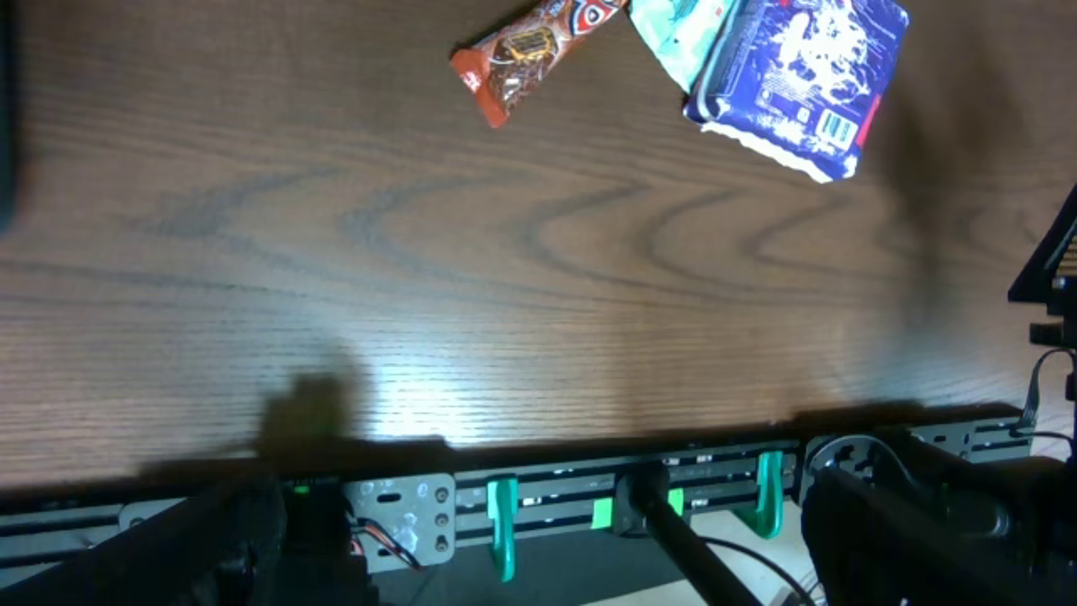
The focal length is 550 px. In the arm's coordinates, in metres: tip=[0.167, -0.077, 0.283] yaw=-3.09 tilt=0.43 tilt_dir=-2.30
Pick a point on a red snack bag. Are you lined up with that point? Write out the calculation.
Red snack bag: at (507, 64)
Spot straight below the gripper: (408, 286)
Gap right in the image ≈ 0.063 m
Gap up in the image ≈ 0.144 m
Image right, in the arm's axes = (cos(yaw), sin(yaw)) = (cos(-3.09), sin(-3.09)) = (-0.999, -0.052)
Image up, in the arm's axes = (-sin(yaw), cos(yaw)) = (0.052, -0.999)
Move = gap right * image right + gap up * image up = 0.063 * (-0.999, -0.052) + 0.144 * (0.052, -0.999) = (-0.055, -0.147) m
New position = tip + move = (0.167, -0.077) + (-0.055, -0.147) = (0.112, -0.224) m
Distance to move = sqrt((-0.055)^2 + (-0.147)^2) = 0.157 m
Lined up (within 0.02 m)? 0.157 >= 0.02, so no
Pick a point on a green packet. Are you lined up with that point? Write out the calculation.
Green packet: at (682, 39)
Spot straight below the gripper: (408, 286)
Gap right in the image ≈ 0.181 m
Gap up in the image ≈ 0.169 m
Image right, in the arm's axes = (cos(yaw), sin(yaw)) = (cos(-3.09), sin(-3.09)) = (-0.999, -0.052)
Image up, in the arm's axes = (-sin(yaw), cos(yaw)) = (0.052, -0.999)
Move = gap right * image right + gap up * image up = 0.181 * (-0.999, -0.052) + 0.169 * (0.052, -0.999) = (-0.172, -0.178) m
New position = tip + move = (0.167, -0.077) + (-0.172, -0.178) = (-0.005, -0.255) m
Distance to move = sqrt((-0.172)^2 + (-0.178)^2) = 0.248 m
Lined up (within 0.02 m)? 0.248 >= 0.02, so no
